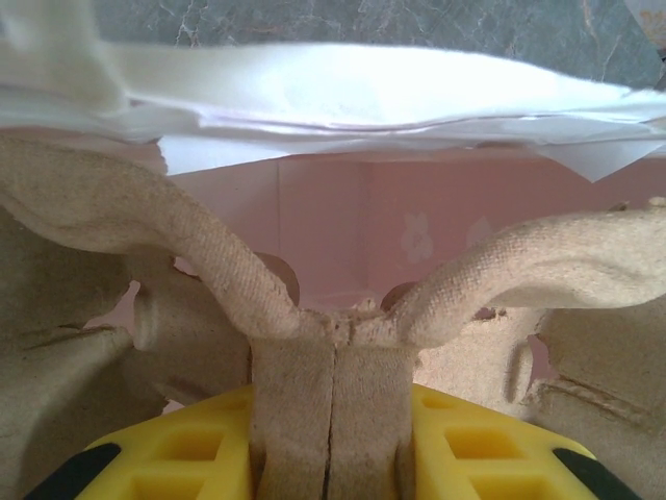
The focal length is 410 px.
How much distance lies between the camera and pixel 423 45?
1.155 ft

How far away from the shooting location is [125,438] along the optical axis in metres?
0.065

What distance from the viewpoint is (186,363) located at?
10.7cm

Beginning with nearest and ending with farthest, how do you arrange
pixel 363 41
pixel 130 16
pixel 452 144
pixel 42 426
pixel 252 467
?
pixel 252 467 < pixel 42 426 < pixel 130 16 < pixel 363 41 < pixel 452 144

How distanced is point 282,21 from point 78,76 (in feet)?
0.493

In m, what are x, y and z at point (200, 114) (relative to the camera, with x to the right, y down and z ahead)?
(-0.092, -0.099, 0.295)

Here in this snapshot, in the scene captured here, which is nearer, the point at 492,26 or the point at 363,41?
the point at 363,41

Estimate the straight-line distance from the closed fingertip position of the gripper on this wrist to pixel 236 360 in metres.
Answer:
0.025

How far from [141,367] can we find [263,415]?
0.204 feet

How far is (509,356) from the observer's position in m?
0.120

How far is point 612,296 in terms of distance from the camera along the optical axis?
7.7 centimetres

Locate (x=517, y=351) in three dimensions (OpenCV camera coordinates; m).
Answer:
(0.057, 0.030, 0.121)

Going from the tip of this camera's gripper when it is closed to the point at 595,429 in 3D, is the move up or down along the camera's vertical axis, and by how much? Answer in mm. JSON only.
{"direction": "down", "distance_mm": 19}

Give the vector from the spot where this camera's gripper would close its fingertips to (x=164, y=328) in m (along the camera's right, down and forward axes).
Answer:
(-0.044, -0.015, 0.012)

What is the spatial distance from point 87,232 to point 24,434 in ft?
0.160

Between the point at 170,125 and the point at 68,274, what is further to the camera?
the point at 170,125

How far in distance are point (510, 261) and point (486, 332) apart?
0.057 metres

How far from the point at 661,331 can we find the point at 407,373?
88mm

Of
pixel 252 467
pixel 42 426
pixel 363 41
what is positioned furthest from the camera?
pixel 363 41

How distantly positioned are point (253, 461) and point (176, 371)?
0.053 meters

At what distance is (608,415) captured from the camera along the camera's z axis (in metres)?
0.121

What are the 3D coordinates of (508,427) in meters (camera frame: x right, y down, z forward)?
(0.031, 0.030, 0.069)

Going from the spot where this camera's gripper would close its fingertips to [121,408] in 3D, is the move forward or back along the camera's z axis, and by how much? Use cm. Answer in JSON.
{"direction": "forward", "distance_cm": 1.9}

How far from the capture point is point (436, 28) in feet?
1.170

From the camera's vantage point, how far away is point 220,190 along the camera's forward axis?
300 millimetres

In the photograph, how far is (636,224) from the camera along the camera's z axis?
0.229 ft

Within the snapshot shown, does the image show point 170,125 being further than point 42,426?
Yes
